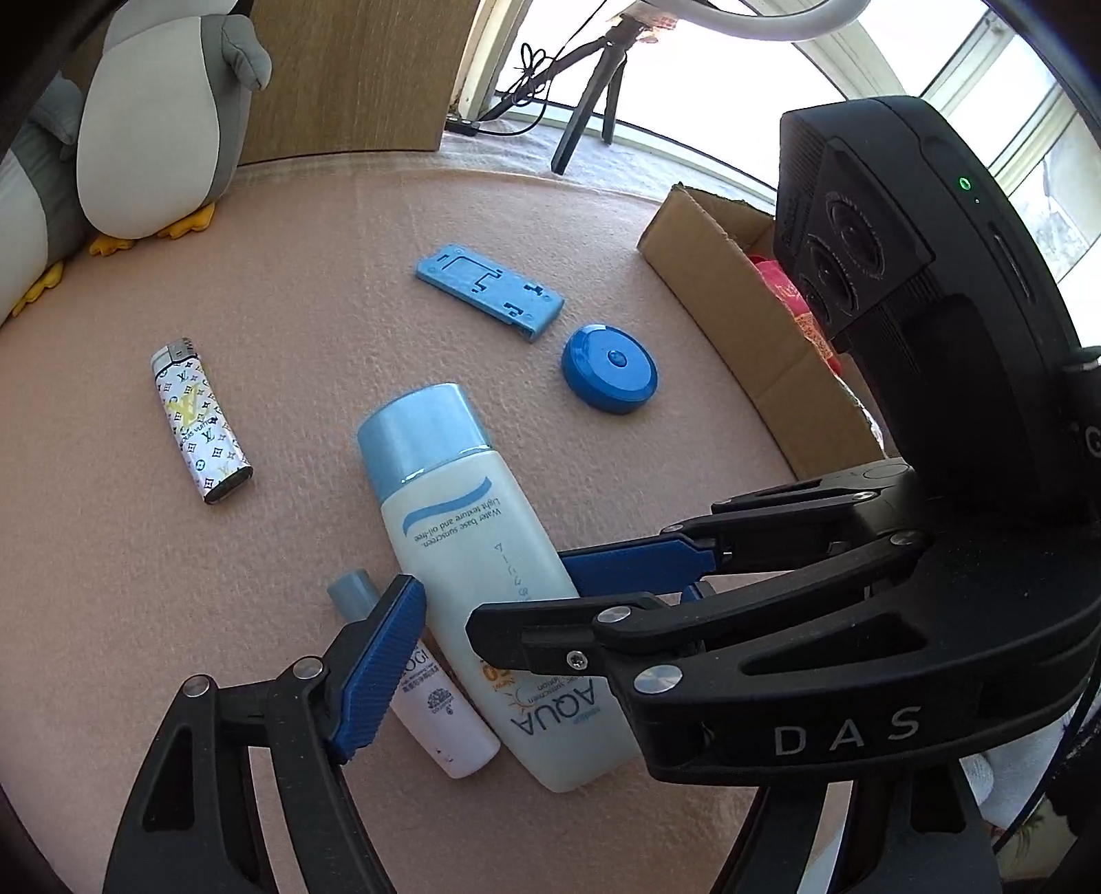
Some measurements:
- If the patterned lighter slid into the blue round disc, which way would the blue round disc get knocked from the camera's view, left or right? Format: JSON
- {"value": "right"}
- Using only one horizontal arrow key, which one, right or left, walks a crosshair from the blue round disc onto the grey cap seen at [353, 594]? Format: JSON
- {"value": "left"}
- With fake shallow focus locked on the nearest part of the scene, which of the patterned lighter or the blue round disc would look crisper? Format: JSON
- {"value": "the patterned lighter"}
